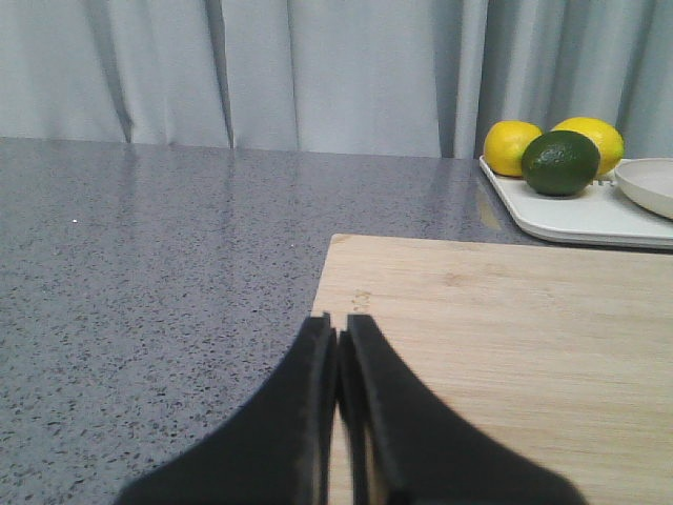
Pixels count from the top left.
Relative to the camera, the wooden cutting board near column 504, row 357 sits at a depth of 0.247 meters.
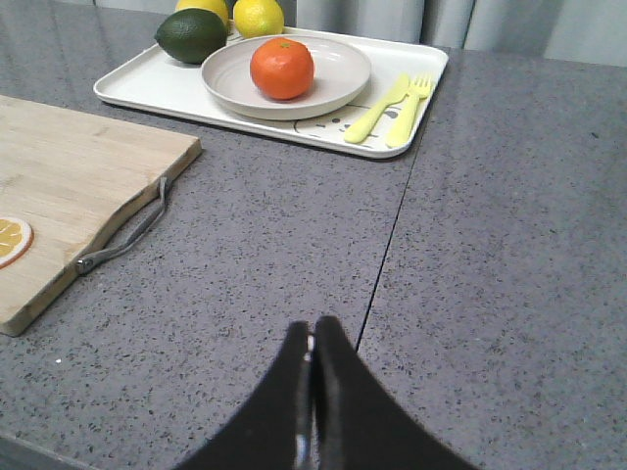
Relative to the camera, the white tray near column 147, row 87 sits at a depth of 0.588 meters.
